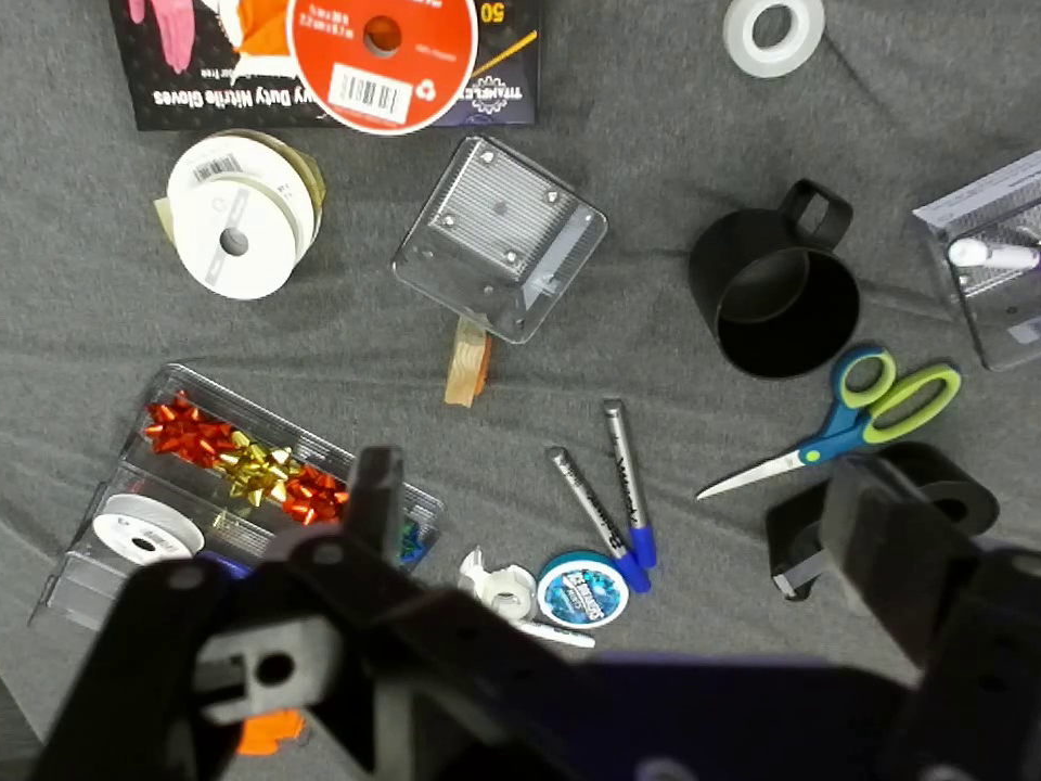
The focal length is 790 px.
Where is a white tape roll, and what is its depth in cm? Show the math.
Location: (740, 38)
Endpoints: (723, 39), (821, 39)
Size in the image = 821 - 723 = 98 px
Physical size ~ 5.7 cm
Distance = focal length * physical size / size in the image = 790 * 5.7 / 98 = 45.9 cm
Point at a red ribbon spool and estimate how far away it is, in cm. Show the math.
Location: (429, 54)
Endpoints: (299, 68), (473, 68)
Size in the image = 473 - 299 = 174 px
Physical size ~ 9.4 cm
Distance = focal length * physical size / size in the image = 790 * 9.4 / 174 = 42.7 cm
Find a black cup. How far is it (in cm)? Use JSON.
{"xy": [771, 284], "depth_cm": 54.9}
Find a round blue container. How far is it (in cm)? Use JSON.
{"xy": [583, 591], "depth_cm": 71.6}
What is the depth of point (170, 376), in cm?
63.6
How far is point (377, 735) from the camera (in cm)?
9.9
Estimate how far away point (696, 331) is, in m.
0.589
